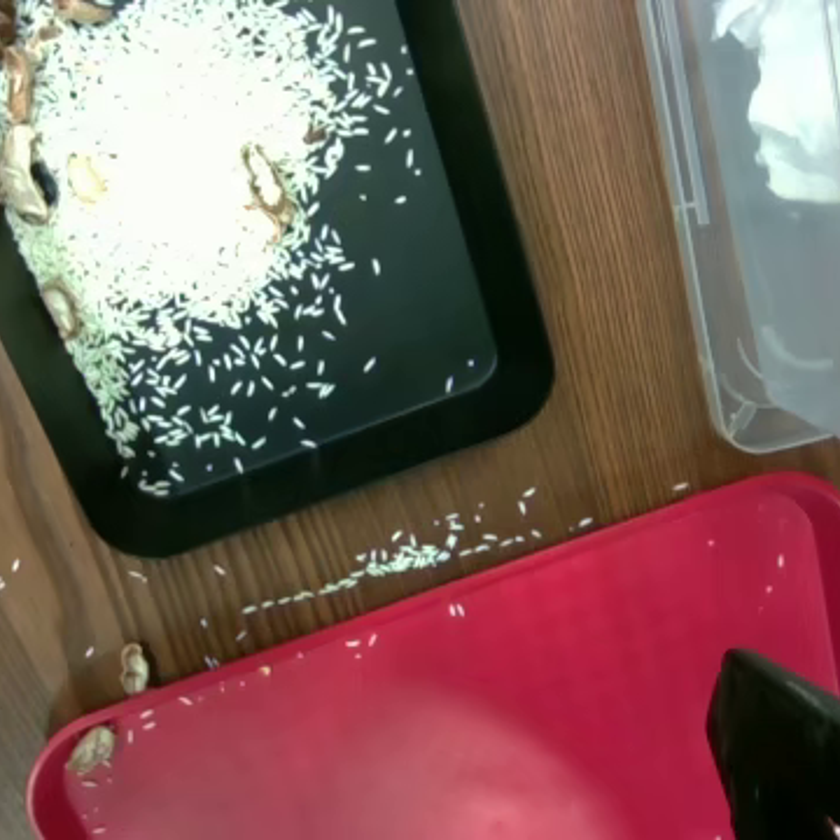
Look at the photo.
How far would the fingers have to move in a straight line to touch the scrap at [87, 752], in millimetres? That's about 309 millimetres.
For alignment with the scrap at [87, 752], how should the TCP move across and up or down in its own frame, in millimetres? Shift 122 millimetres to the left and 222 millimetres down.
